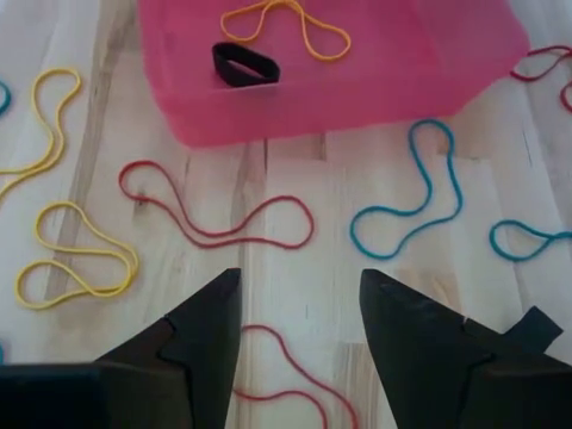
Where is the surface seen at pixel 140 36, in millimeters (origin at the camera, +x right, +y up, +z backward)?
(-117, 143, -304)

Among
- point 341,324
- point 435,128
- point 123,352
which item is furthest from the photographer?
point 435,128

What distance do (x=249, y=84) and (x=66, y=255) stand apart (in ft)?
0.561

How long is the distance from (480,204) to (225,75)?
0.210 meters

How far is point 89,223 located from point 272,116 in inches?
5.42

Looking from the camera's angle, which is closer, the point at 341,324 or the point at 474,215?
the point at 341,324

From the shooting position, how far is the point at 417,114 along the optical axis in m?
0.305

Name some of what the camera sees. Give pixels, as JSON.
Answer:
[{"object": "black band", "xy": [243, 64]}, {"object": "orange band", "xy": [308, 44]}]

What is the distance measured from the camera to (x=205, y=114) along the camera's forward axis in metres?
0.239

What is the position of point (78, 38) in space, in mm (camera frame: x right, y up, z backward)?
(-164, 139, -296)

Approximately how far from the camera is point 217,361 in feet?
0.244

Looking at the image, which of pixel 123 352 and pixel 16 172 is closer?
pixel 123 352

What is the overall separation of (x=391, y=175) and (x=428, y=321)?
0.735 ft

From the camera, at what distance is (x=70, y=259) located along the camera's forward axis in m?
0.232

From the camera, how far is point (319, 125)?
0.286 metres

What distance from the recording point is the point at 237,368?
8.75 inches

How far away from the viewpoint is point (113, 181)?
0.255m

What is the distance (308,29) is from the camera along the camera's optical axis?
1.084 ft
